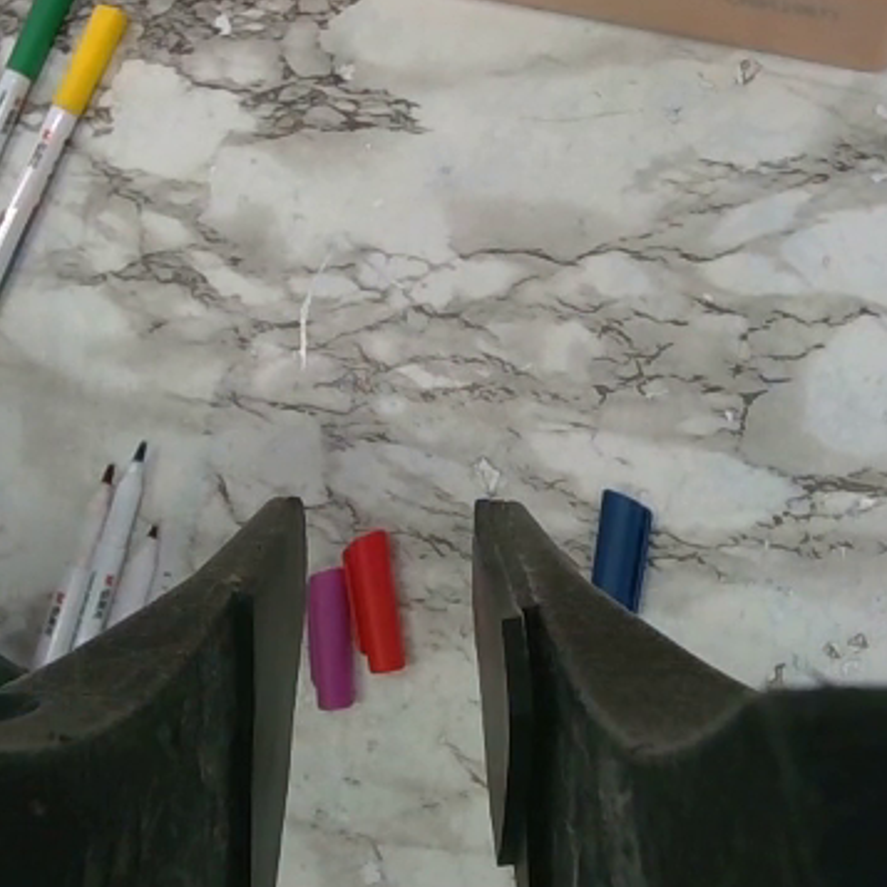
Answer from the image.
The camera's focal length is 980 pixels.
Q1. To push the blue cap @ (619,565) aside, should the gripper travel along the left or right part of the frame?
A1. Right.

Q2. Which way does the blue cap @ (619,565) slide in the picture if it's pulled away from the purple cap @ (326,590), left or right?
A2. Right.

